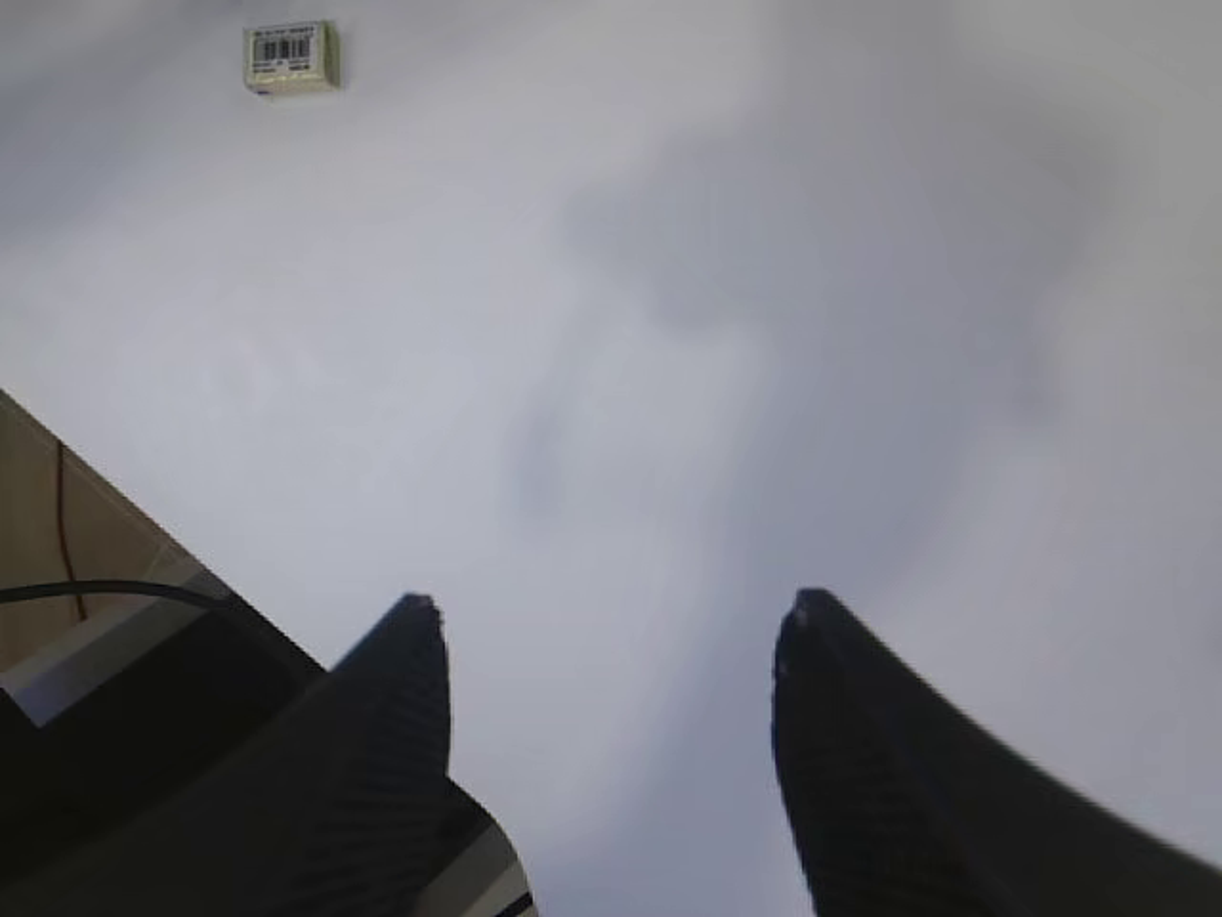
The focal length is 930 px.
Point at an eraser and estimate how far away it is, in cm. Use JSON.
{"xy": [291, 54], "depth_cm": 34.9}
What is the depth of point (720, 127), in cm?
32.9
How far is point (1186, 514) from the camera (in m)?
0.30
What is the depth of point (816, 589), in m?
0.31
